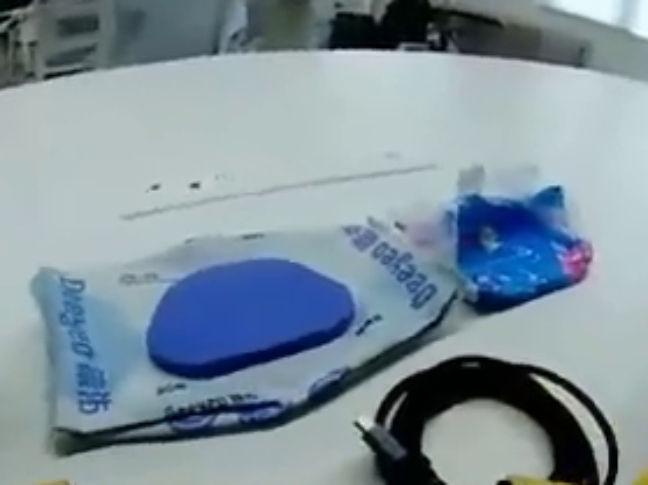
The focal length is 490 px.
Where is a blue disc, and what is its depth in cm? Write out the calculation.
Pixel: (240, 314)
Opposite edges: (147, 341), (341, 283)
Size in pixels = √((341 - 147)² + (341 - 283)²) = 202 px
Actual size ≈ 11.0 cm
Depth = focal length × actual size / size in pixels = 490 × 11.0 / 202 = 26.7 cm
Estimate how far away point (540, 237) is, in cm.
31.8
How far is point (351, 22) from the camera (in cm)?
239.2
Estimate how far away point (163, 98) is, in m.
0.623
